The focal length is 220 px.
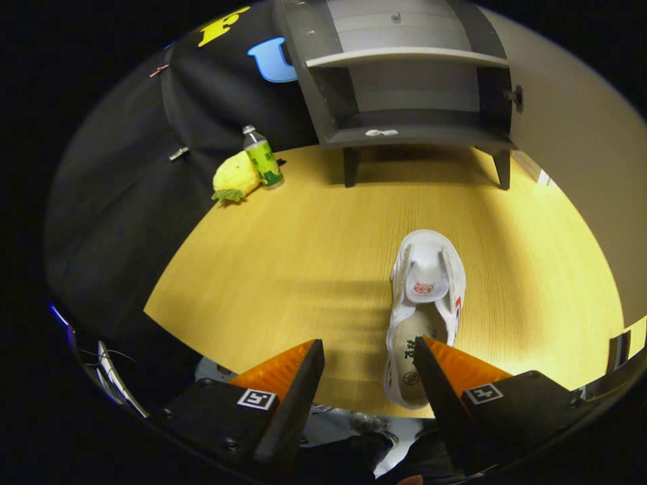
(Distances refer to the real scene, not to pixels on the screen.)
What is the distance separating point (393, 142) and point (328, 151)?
42.6cm

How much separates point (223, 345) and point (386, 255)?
0.315 meters

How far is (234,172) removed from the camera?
0.549 m

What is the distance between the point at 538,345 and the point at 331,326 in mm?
273

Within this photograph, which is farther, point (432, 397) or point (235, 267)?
point (235, 267)

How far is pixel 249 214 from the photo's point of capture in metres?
0.550

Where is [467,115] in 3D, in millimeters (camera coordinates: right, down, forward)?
(310, -352, 349)

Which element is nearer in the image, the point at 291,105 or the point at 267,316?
the point at 267,316

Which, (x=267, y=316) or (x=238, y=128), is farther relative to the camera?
(x=238, y=128)

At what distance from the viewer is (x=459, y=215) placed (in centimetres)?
32.4

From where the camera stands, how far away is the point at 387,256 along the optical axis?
317 millimetres

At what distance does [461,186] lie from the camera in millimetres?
376

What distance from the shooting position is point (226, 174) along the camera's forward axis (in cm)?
54.7

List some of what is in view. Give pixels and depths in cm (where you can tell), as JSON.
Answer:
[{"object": "beige wall", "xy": [598, 188]}, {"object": "wooden table", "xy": [280, 269], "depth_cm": 37.4}, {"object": "green-labelled bottle", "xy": [262, 158], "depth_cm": 49.3}, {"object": "knob", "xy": [517, 98]}, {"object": "white shoe", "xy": [426, 283]}, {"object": "yellow pineapple toy", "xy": [236, 176], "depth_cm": 55.4}]

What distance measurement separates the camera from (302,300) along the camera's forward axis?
313mm

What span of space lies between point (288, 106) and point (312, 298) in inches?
28.02

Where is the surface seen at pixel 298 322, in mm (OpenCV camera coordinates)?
(-39, 127, 288)

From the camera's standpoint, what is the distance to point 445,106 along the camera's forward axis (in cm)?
40.0
